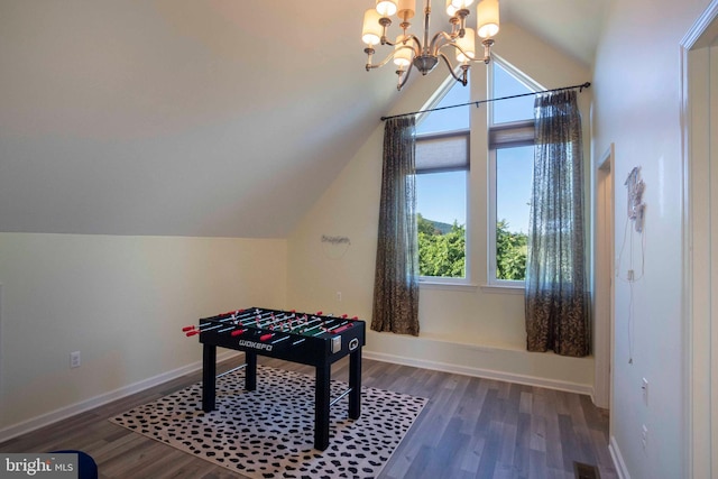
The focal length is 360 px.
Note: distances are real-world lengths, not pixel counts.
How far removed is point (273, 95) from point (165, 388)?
2.89m

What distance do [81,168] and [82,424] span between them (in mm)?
1916

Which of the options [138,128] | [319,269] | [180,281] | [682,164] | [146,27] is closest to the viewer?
[682,164]

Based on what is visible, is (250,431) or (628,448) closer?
(628,448)

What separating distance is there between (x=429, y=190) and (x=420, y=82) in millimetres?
1338

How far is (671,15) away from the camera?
4.99 feet

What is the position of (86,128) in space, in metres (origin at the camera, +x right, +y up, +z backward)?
(-1.71, 0.70, -2.25)

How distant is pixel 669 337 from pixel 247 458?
94.9 inches

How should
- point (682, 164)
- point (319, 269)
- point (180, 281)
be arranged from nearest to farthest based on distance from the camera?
point (682, 164), point (180, 281), point (319, 269)

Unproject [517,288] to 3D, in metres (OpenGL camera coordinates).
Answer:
(1.75, -0.54, -3.93)

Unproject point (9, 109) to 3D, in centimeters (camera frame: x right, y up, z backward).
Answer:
(-186, 69, -190)

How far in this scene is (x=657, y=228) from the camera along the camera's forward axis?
1685 mm

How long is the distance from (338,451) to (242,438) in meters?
0.70

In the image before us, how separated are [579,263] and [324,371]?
8.95ft

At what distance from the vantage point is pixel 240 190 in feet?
12.3

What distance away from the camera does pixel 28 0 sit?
162 centimetres

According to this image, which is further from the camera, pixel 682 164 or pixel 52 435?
pixel 52 435

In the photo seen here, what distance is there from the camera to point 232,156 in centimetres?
329

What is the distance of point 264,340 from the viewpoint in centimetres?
253

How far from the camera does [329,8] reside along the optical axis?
2.75 meters

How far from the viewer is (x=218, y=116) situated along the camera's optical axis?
2.80m

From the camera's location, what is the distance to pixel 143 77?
2211 mm

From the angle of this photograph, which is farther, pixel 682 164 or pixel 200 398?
pixel 200 398
